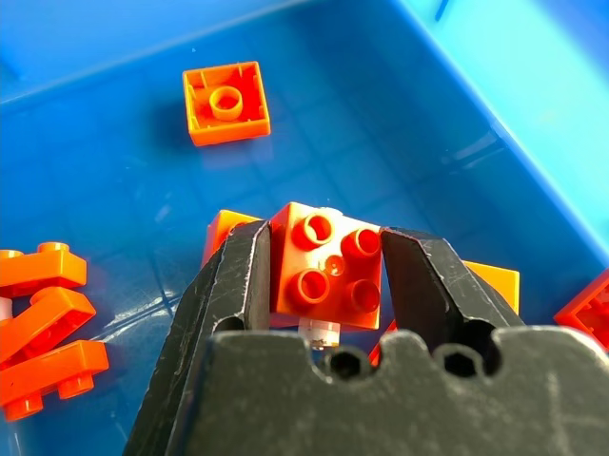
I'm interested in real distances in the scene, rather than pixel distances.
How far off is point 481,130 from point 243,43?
0.373 ft

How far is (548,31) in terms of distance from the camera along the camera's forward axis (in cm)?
14.2

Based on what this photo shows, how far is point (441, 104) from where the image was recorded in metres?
0.16

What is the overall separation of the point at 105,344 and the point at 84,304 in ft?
0.05

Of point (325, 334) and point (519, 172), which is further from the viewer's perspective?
point (519, 172)

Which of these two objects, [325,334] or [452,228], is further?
[452,228]

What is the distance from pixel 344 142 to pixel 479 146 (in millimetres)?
56

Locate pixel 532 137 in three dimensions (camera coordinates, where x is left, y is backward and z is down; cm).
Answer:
(-9.4, -15.1, -3.6)

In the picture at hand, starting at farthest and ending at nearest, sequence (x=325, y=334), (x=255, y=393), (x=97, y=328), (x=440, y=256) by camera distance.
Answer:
(x=97, y=328) → (x=325, y=334) → (x=440, y=256) → (x=255, y=393)

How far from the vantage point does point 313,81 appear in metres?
0.17

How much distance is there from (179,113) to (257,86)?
0.119ft

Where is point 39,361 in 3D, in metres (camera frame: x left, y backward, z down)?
(0.075, -0.106, 0.039)

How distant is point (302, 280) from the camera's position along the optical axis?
4.10 inches

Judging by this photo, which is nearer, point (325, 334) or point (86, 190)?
point (325, 334)

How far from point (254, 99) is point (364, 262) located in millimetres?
83

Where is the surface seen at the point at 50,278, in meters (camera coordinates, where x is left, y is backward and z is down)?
(0.080, -0.118, 0.017)

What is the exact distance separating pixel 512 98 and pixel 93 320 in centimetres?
18.2

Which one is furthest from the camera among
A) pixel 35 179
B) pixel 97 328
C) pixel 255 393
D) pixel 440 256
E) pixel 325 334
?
pixel 35 179

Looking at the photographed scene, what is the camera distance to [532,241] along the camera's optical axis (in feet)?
0.46

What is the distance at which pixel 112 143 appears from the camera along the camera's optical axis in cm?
15.4

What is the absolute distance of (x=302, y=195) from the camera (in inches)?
5.84

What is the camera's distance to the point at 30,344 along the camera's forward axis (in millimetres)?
114

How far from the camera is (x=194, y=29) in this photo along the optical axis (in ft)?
0.56
